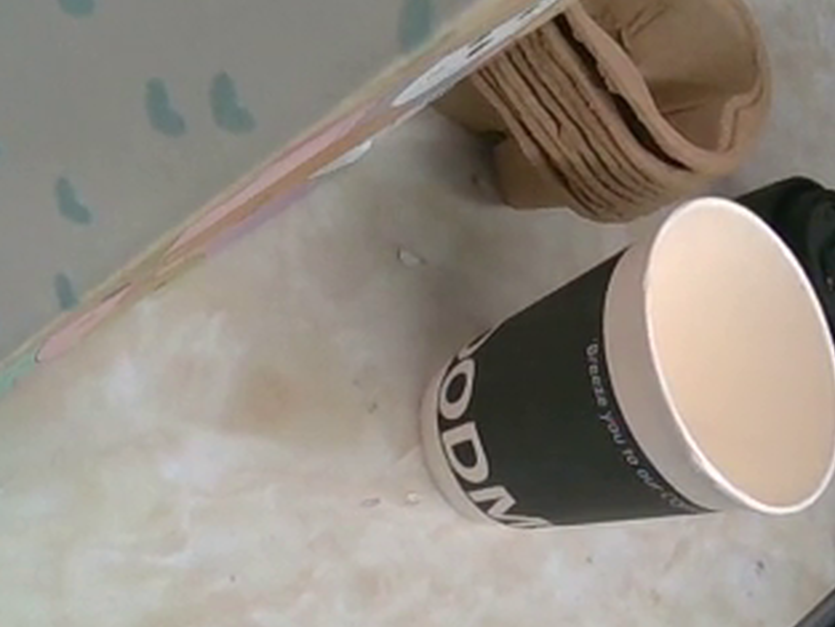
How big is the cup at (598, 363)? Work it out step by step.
Physical size ≈ 12.4 cm
Opposite edges: (437, 372), (834, 351)
Size in the image = √((834 - 437)² + (372 - 351)²) = 398 px
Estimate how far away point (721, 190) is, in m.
0.503
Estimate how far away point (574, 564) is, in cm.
37.2
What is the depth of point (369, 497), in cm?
31.7
